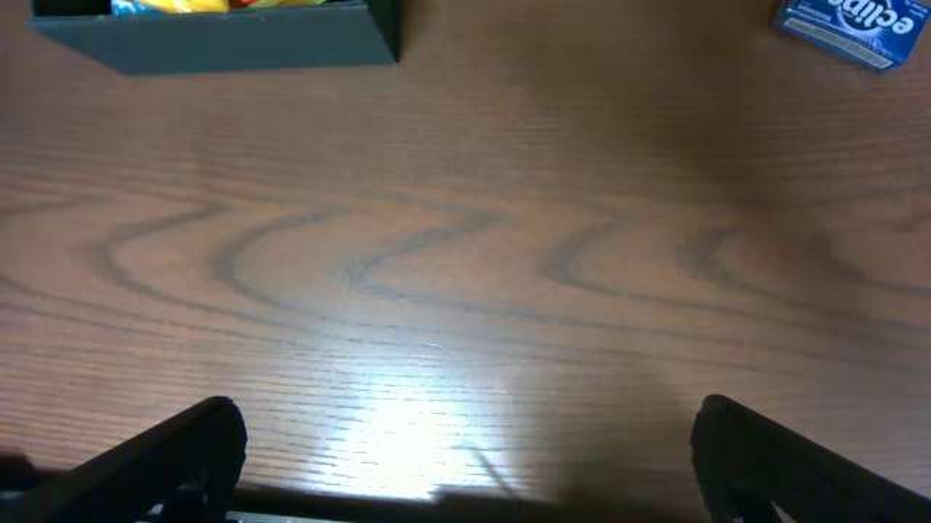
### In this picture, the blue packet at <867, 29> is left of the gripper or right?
right

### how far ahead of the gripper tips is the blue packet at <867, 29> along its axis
about 246 millimeters

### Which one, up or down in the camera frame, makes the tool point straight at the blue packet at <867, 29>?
up

